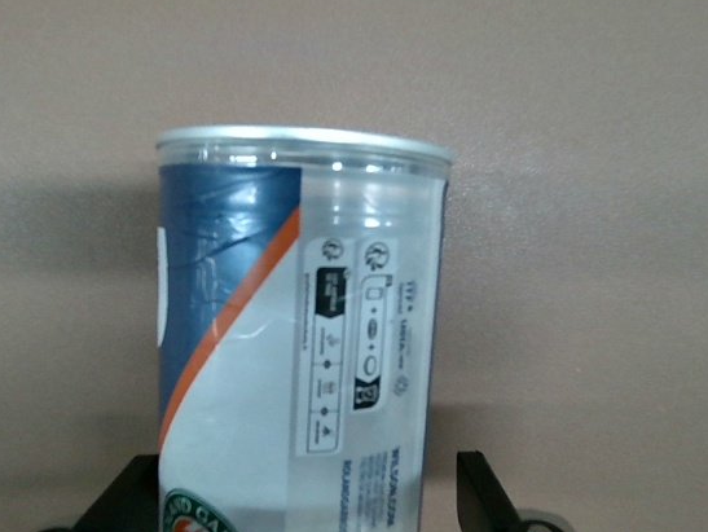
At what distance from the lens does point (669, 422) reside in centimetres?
18.5

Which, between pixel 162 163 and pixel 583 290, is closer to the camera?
pixel 162 163

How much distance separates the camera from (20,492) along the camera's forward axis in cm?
17.9

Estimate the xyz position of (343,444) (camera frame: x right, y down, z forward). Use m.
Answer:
(-0.002, 0.038, 0.106)

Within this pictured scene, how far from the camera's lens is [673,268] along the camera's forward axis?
7.05 inches

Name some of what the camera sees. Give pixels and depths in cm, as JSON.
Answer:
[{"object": "tennis can", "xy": [302, 357], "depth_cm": 10.2}]

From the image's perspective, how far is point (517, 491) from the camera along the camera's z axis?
0.610ft

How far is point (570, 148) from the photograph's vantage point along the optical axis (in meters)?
0.173

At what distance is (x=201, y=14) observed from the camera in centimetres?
16.4

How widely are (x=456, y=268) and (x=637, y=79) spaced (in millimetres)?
88

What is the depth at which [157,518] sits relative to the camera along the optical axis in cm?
13.9

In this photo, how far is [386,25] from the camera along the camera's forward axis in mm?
167

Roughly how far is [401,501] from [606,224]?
0.393ft

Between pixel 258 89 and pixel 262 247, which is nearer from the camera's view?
pixel 262 247

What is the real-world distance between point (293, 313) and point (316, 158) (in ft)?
0.102

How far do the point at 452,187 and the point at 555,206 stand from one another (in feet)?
0.121

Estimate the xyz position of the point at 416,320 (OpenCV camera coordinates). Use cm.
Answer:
(1.4, 1.2, 11.3)

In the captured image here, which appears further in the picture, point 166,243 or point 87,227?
point 87,227
